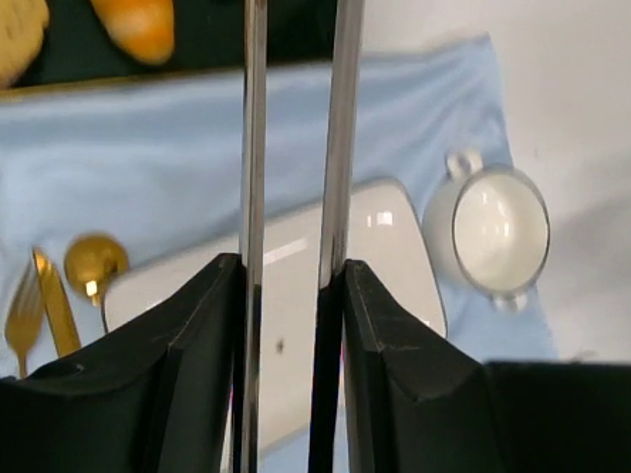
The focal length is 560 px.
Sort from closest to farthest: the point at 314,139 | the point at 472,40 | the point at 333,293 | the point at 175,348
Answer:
the point at 175,348 → the point at 333,293 → the point at 314,139 → the point at 472,40

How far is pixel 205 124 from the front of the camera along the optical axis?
1.316ft

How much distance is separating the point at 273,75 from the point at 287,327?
18.9 cm

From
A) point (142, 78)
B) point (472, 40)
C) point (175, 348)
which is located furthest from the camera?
point (472, 40)

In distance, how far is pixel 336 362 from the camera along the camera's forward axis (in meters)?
0.131

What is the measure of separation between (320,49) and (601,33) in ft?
1.175

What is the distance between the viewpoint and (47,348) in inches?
14.24

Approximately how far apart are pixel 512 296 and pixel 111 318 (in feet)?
1.056

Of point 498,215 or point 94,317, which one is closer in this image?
point 94,317

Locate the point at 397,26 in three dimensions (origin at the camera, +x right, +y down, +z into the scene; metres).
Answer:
(0.073, -0.187, 0.488)

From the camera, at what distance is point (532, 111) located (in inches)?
21.86

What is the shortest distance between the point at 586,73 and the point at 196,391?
0.625 meters

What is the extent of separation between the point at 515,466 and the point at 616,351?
0.655m

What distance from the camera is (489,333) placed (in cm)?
51.9

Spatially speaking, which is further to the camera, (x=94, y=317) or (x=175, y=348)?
(x=94, y=317)

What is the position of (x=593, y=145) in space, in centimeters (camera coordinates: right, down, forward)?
(29.7, -9.7, 59.2)

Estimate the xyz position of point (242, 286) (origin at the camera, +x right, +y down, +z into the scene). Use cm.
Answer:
(-1.7, 1.2, 13.2)

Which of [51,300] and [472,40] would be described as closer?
[51,300]

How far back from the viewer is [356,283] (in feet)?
0.395

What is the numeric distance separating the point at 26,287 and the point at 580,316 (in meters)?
0.510

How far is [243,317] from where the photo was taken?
133 mm

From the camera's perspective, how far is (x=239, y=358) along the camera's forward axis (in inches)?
5.10

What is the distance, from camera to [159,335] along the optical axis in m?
0.091
